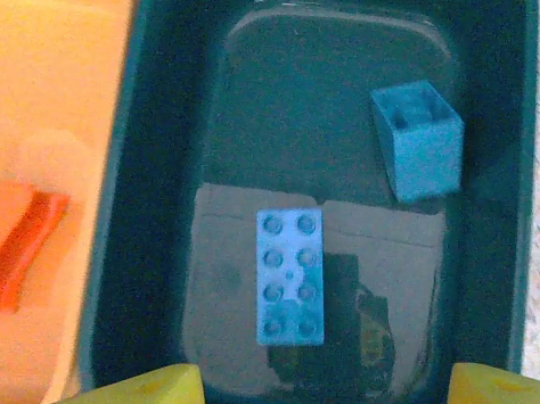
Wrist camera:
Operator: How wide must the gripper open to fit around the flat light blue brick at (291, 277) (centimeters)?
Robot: Roughly 3.1 centimeters
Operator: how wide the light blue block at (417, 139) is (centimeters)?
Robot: Roughly 4.0 centimeters
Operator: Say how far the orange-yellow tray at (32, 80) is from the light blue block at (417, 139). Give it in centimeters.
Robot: Roughly 21.2 centimeters
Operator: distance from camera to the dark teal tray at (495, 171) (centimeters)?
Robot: Roughly 19.1 centimeters
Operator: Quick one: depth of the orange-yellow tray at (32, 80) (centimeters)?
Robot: Roughly 24.5 centimeters
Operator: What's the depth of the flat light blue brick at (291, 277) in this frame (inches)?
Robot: Roughly 8.3 inches
